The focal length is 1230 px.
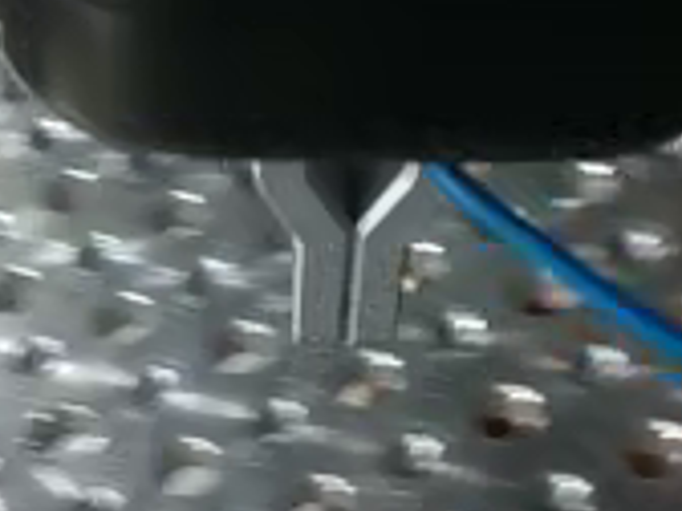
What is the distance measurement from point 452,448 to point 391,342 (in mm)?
19

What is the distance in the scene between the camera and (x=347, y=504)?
0.551ft

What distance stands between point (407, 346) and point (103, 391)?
0.150 feet

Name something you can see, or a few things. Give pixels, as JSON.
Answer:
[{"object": "cable", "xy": [679, 354]}]

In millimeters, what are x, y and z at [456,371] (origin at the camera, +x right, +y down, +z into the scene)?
(16, 16, 177)

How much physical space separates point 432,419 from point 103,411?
0.05 metres

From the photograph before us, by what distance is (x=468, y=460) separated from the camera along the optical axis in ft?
0.56

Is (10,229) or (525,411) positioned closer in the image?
(525,411)

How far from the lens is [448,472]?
0.17 meters

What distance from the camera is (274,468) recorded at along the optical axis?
17.2 centimetres

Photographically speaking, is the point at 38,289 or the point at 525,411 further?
the point at 38,289

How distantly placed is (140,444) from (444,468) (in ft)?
0.14

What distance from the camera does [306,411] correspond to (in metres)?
0.18

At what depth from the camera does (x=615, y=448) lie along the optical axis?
0.17m

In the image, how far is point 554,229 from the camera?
7.39 inches

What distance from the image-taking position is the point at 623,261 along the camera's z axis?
0.602ft

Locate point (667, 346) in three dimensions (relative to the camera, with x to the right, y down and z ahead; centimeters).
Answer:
(4.4, 1.2, 17.2)
